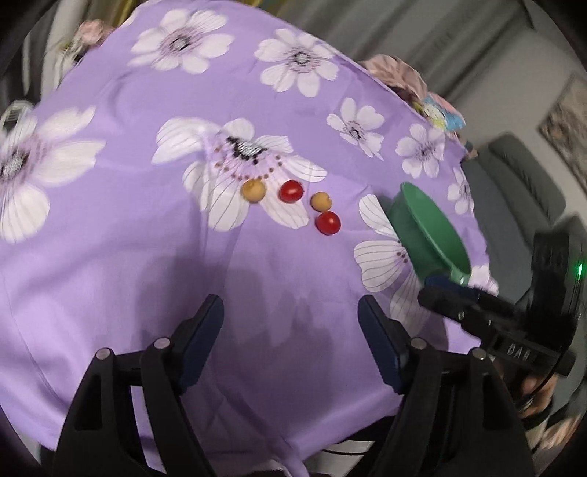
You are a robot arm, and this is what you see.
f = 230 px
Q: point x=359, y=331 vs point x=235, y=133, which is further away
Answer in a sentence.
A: Between point x=359, y=331 and point x=235, y=133, the greater distance from the camera belongs to point x=235, y=133.
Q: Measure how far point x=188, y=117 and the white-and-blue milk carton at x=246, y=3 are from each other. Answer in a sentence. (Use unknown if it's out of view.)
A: unknown
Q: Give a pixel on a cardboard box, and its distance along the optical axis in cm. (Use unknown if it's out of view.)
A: unknown
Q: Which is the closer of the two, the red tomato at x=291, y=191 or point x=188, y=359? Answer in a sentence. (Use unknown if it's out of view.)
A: The red tomato at x=291, y=191 and point x=188, y=359 differ in depth, and the closer of them is point x=188, y=359.
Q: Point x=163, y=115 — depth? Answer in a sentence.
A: The camera is separated from point x=163, y=115 by 24.7 centimetres.
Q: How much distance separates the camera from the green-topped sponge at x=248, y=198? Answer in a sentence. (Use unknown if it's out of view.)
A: unknown
